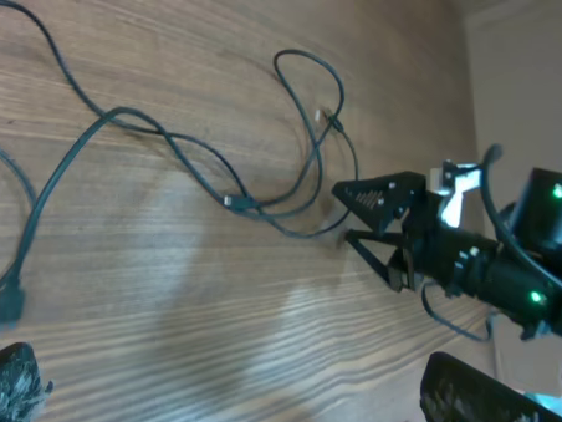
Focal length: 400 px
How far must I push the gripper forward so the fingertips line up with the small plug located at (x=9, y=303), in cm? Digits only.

13.0

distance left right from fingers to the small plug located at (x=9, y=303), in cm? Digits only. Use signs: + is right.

-13.9

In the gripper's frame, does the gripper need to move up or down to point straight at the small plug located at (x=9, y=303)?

down

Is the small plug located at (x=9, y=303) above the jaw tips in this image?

yes

